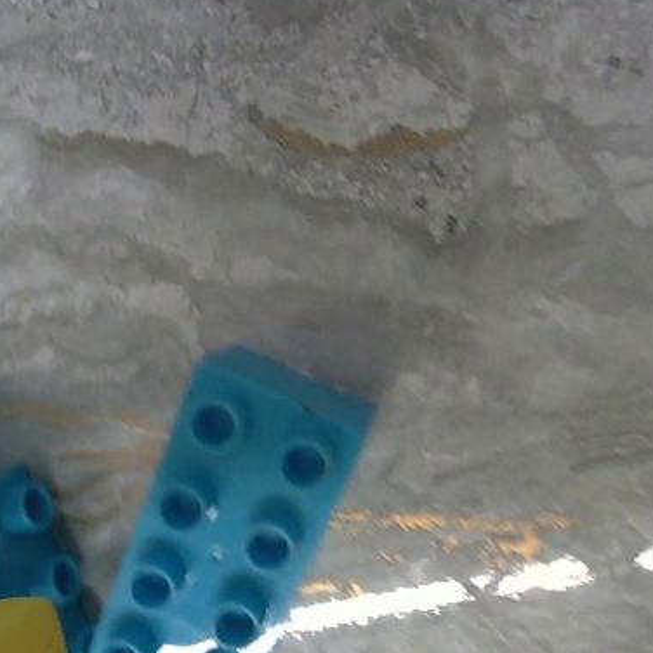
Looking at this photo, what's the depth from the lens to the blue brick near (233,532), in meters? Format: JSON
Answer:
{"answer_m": 0.119}
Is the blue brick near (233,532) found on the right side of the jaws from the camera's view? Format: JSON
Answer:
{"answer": false}
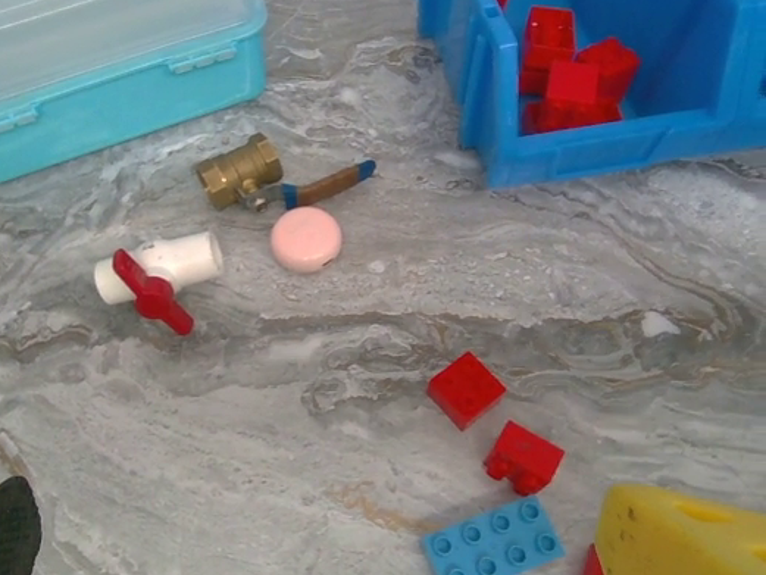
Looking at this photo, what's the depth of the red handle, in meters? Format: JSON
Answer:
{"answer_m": 0.351}
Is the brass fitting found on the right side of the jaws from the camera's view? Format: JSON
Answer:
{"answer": false}
